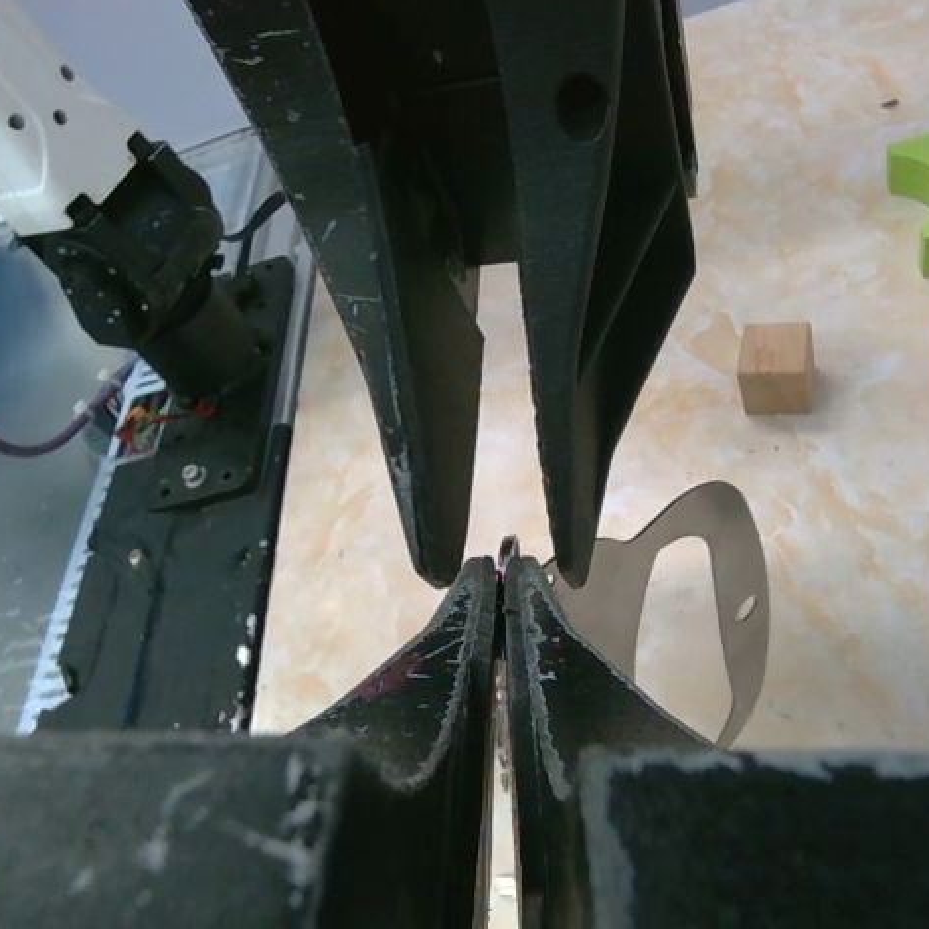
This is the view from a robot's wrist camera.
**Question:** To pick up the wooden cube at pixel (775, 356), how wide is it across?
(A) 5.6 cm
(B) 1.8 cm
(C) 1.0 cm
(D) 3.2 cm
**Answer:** (D) 3.2 cm

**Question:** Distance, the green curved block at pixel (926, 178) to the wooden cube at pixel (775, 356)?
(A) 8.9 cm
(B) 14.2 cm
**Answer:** (B) 14.2 cm

